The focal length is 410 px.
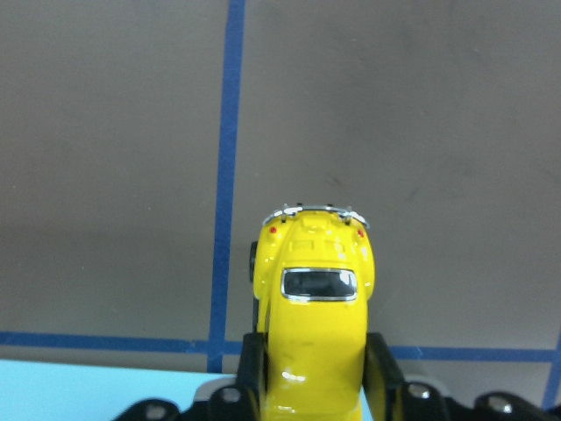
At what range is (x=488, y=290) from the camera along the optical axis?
0.268 meters

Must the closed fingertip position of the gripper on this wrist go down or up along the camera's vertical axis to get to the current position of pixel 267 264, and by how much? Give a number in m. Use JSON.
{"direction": "up", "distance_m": 0.039}

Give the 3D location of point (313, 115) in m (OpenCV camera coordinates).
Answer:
(0.016, -0.054, 0.237)

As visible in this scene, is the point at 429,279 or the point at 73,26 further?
the point at 429,279

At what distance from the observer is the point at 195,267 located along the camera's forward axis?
0.826ft

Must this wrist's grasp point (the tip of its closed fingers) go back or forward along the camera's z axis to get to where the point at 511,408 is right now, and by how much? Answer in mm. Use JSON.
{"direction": "back", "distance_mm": 58}

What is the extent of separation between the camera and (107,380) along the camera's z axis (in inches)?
10.13

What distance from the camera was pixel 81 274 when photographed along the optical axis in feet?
0.814

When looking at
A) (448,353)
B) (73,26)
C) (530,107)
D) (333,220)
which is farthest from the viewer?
(448,353)

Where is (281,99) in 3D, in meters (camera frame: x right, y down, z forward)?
(-0.002, -0.062, 0.234)

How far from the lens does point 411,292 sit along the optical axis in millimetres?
265

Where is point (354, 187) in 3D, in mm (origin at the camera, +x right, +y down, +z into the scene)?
(42, -13, 247)

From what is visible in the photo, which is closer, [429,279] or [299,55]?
[299,55]

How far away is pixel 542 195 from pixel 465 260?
2.47 inches

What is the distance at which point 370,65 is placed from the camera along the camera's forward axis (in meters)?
0.233

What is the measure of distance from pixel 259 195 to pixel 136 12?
4.74 inches

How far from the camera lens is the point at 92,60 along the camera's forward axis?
0.223m

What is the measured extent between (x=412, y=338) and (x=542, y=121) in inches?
6.29

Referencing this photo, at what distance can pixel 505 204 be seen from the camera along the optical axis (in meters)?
0.256

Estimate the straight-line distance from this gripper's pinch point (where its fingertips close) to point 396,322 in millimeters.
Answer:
127

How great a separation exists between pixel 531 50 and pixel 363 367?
21.0cm

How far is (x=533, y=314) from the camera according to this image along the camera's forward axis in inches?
10.76

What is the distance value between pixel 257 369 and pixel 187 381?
152mm

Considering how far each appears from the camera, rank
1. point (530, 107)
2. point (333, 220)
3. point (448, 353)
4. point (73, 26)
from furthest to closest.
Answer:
point (448, 353) → point (530, 107) → point (73, 26) → point (333, 220)

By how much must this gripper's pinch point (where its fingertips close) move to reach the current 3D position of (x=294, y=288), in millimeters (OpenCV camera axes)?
(-8, -31, -17)

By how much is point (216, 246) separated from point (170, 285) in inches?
1.52
